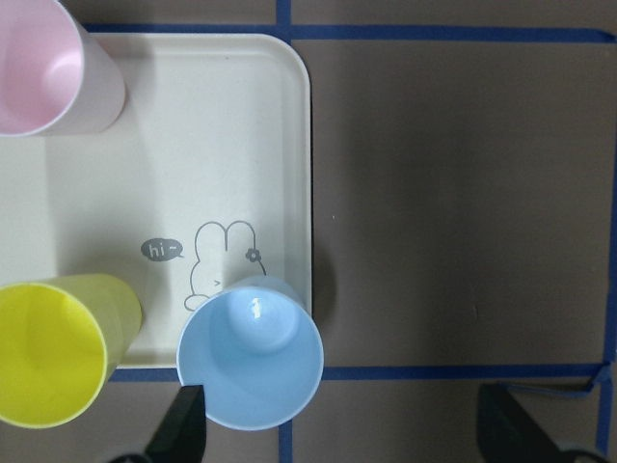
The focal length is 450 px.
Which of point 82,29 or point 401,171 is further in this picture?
point 401,171

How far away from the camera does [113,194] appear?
0.994 ft

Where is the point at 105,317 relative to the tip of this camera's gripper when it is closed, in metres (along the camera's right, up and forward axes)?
(-0.123, 0.012, 0.081)

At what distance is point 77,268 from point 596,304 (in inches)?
14.51

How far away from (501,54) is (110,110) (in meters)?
0.258

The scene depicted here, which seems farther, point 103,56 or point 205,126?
point 205,126

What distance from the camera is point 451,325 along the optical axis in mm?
322

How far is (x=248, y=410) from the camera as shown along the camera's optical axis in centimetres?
24.5

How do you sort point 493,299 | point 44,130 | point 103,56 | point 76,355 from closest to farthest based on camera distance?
point 44,130, point 103,56, point 76,355, point 493,299

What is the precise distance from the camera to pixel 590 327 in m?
0.325

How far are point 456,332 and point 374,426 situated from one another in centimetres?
9.2

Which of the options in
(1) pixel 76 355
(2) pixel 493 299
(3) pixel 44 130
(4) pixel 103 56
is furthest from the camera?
(2) pixel 493 299

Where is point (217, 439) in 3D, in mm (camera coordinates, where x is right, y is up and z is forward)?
(-68, -149, 324)

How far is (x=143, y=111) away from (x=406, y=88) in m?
0.177

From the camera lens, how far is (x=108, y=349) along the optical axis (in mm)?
232

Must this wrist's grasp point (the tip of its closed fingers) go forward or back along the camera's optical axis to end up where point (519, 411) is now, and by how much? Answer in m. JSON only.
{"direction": "back", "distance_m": 0.035}

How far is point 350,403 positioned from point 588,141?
0.250m

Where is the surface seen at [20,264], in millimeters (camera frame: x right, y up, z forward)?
(-199, -21, 305)

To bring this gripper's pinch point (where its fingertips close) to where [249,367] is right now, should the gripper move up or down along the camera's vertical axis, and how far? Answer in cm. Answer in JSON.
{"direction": "down", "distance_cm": 2.9}

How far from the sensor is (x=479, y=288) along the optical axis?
0.320 meters

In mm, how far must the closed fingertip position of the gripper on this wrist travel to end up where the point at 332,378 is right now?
170

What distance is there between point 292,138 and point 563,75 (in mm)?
191

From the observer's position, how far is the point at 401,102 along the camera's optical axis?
304mm

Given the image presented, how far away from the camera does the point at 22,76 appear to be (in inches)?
10.53

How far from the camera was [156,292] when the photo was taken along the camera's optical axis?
0.311 m

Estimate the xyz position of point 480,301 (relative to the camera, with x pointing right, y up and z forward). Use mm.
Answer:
(122, -49, 321)

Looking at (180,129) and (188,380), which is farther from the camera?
(180,129)
